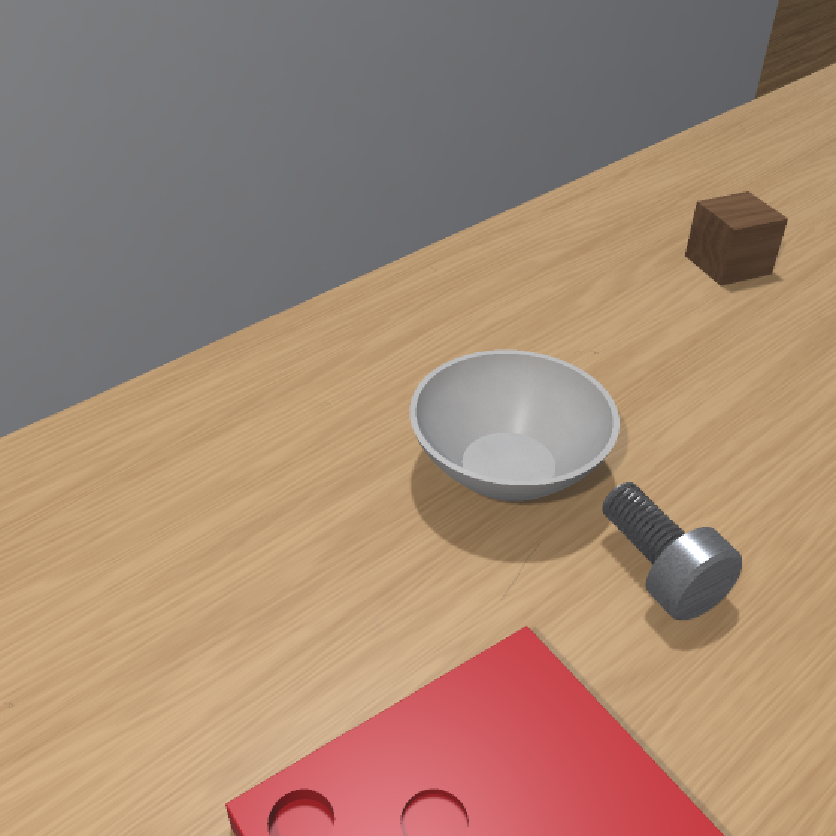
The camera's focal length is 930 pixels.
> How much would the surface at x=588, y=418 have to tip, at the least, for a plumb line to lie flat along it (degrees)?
34°
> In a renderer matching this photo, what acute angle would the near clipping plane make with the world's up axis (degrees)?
40°
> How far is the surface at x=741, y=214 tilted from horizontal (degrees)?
0°
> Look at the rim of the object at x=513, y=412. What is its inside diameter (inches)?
3.6 inches
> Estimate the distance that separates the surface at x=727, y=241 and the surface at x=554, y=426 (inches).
7.7 inches
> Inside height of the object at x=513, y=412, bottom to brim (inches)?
1.3 inches
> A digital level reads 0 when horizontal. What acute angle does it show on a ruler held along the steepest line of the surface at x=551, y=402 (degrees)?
53°
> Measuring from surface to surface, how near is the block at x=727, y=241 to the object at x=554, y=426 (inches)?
6.9 inches
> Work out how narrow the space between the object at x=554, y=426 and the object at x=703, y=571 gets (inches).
0.5 inches
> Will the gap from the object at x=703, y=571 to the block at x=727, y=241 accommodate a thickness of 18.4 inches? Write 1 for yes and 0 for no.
0
